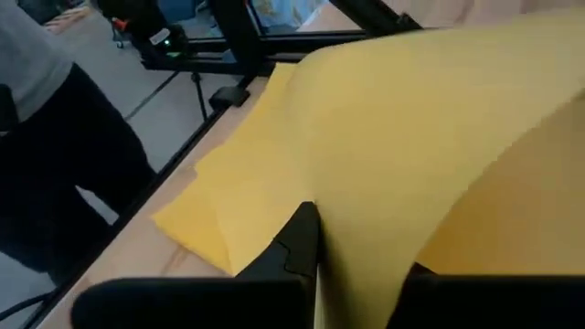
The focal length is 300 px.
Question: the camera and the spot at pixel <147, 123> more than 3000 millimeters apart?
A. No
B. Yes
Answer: A. No

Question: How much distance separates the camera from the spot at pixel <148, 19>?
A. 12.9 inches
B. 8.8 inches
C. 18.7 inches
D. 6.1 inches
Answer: C. 18.7 inches

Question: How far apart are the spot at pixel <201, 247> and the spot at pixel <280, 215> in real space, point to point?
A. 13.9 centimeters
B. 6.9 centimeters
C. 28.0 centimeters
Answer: B. 6.9 centimeters

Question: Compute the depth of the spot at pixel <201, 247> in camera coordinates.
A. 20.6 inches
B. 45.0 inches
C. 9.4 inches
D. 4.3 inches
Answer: C. 9.4 inches

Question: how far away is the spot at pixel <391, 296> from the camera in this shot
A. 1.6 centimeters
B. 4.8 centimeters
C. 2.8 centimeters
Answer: B. 4.8 centimeters

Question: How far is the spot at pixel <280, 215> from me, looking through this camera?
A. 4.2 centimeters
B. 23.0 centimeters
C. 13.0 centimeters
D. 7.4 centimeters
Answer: B. 23.0 centimeters

